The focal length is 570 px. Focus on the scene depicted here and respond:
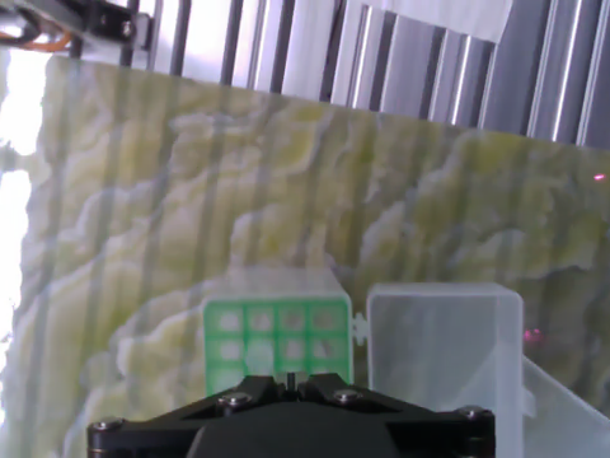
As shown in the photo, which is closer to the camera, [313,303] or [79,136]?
[313,303]

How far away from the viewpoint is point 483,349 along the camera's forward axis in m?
0.385

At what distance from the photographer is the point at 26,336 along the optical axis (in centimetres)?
46.7

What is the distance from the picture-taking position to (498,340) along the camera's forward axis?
14.51 inches

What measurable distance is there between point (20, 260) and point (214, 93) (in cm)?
20.5

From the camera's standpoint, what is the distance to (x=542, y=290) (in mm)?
465

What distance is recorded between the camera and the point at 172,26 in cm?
45.0

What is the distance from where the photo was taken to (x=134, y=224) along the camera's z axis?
460 millimetres

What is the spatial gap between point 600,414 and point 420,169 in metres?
0.240

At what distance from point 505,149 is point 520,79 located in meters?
0.056

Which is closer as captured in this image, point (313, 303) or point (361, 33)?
point (313, 303)

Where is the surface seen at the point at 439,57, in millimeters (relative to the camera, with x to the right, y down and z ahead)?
(106, -135, 452)

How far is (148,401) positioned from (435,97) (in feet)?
1.107

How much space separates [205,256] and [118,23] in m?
0.189

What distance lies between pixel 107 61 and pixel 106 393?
0.875 ft

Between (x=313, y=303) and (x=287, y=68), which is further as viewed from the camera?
(x=287, y=68)

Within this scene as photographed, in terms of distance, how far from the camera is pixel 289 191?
458 millimetres

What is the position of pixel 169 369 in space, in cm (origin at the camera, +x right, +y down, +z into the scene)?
(-11.0, 11.4, 47.0)

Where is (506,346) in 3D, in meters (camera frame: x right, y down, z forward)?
(0.124, 0.072, 0.356)

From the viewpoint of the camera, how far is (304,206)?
1.506 ft

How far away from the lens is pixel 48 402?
1.547 ft
